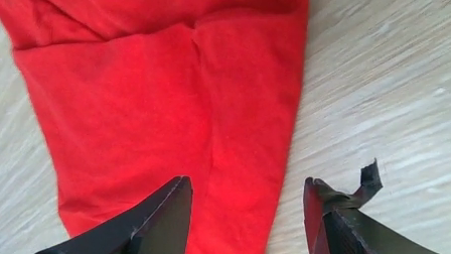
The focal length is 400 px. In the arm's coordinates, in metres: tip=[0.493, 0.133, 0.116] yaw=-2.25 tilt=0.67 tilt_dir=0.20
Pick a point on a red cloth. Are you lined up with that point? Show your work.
Red cloth: at (158, 37)
Where the gripper would land, going straight down: (338, 105)
Gap right in the image ~ -0.119 m
Gap up in the image ~ 0.026 m
Image right, in the arm's axes = (cos(yaw), sin(yaw)) = (cos(-2.25), sin(-2.25)) = (-0.628, -0.778)
Image up, in the arm's axes = (-sin(yaw), cos(yaw)) = (0.778, -0.628)
Move = gap right * image right + gap up * image up = -0.119 * (-0.628, -0.778) + 0.026 * (0.778, -0.628) = (0.095, 0.076) m
Target = tip + move = (0.493, 0.133) + (0.095, 0.076) = (0.588, 0.209) m
Distance to move = sqrt(0.095**2 + 0.076**2) = 0.122 m
Lined up (within 0.02 m)? 0.122 >= 0.02, so no
